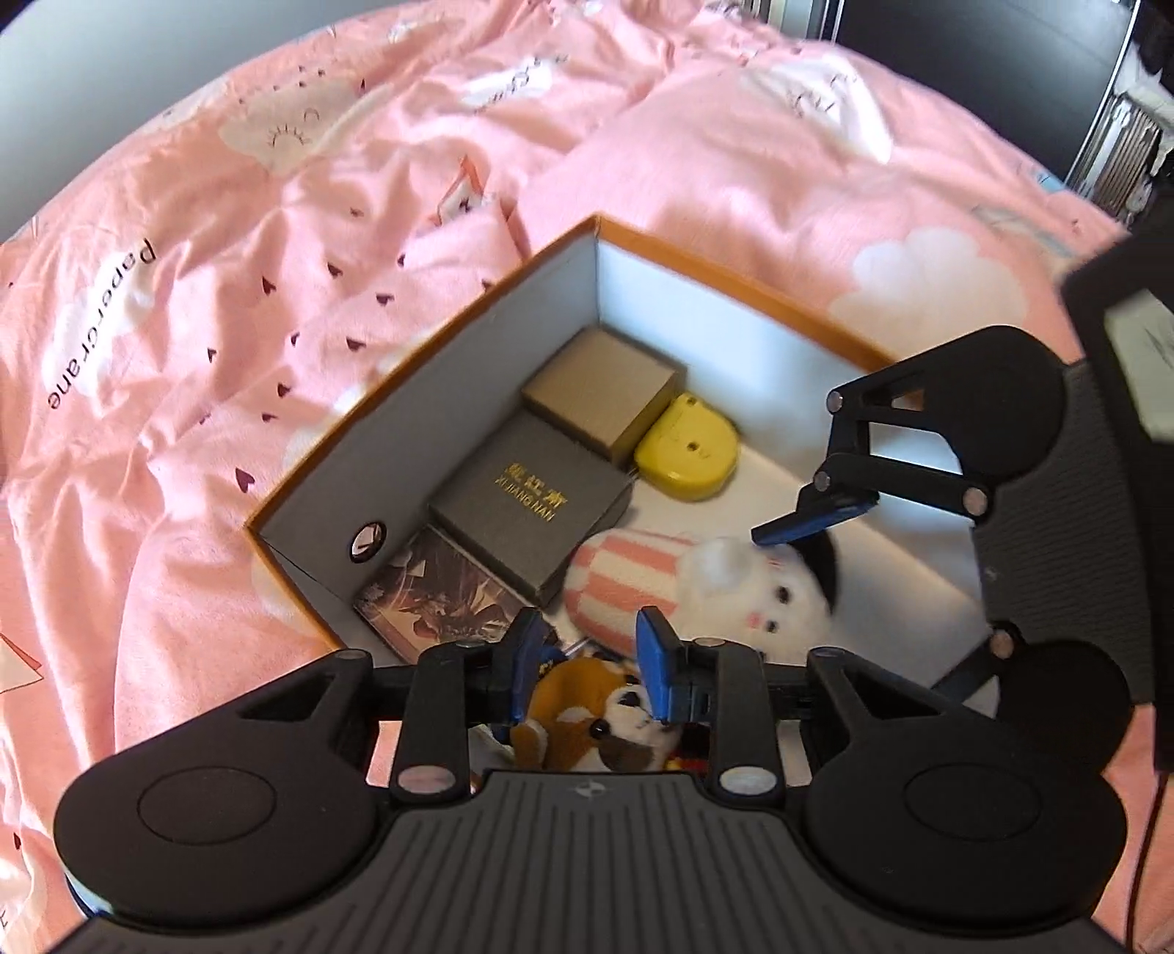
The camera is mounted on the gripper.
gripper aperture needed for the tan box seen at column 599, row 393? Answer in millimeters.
approximately 64 mm

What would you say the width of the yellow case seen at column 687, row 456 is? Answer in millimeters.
approximately 51 mm

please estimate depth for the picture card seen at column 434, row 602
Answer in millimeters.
approximately 251 mm

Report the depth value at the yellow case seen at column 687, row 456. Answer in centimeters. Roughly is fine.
approximately 29 cm

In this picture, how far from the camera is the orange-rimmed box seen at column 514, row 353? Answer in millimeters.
approximately 259 mm

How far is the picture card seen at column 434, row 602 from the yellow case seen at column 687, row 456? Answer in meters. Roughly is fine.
approximately 0.15 m

